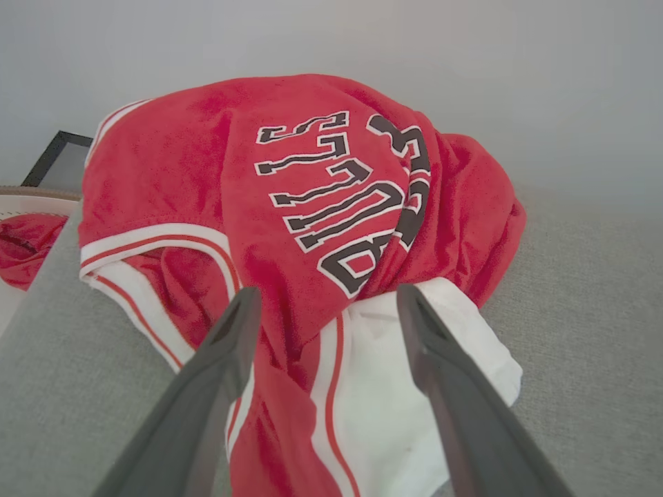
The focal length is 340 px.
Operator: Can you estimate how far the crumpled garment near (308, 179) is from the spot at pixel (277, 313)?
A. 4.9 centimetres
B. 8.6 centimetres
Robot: B
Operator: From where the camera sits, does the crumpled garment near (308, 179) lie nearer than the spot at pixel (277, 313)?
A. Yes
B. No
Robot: B
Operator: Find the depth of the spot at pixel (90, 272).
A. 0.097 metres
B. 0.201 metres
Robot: B
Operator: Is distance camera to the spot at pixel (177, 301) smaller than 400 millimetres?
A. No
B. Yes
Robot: B
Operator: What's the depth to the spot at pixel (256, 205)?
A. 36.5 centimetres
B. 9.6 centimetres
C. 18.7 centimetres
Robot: C
